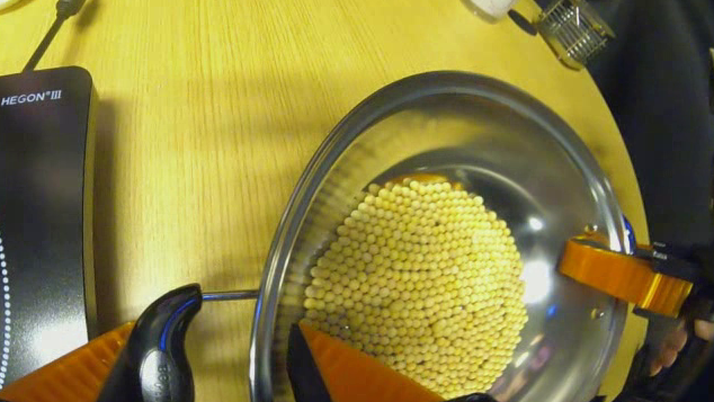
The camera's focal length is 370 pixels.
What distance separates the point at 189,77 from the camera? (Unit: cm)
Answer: 19.2
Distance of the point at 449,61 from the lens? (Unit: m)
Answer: 0.303
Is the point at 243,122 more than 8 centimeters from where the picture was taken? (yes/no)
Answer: yes
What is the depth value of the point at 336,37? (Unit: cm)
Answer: 25.4
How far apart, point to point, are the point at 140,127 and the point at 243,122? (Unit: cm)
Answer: 6.1
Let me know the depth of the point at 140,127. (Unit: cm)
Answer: 16.9
